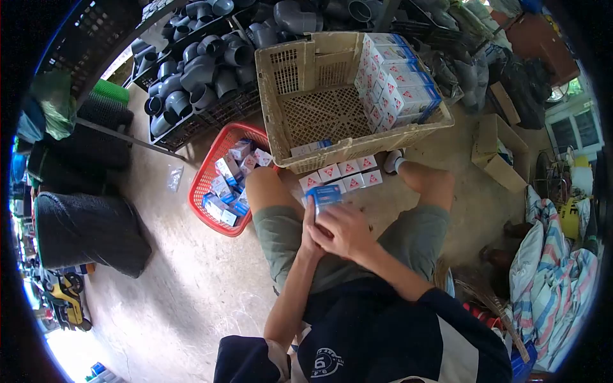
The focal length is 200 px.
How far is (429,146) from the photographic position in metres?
0.97

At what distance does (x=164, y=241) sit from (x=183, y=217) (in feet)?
0.83

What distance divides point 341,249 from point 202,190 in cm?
72.4

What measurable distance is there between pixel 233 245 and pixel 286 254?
651 millimetres

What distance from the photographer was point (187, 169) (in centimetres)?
100.5

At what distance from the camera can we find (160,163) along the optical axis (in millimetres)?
922

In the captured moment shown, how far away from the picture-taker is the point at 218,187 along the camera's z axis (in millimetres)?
802

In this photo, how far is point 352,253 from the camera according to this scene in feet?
1.16

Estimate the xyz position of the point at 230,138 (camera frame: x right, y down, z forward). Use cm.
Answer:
(-36.6, -26.0, 81.8)

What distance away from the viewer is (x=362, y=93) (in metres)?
0.63

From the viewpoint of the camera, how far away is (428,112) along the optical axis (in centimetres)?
45.2

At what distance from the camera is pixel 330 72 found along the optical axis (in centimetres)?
59.8

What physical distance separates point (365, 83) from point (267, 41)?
0.44 m

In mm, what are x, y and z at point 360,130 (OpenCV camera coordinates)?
(178, -228, 652)

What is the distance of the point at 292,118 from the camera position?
65.7 centimetres

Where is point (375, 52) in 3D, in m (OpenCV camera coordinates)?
(0.185, -0.404, 0.424)

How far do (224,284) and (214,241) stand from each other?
0.25 m

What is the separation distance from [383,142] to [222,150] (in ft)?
2.26
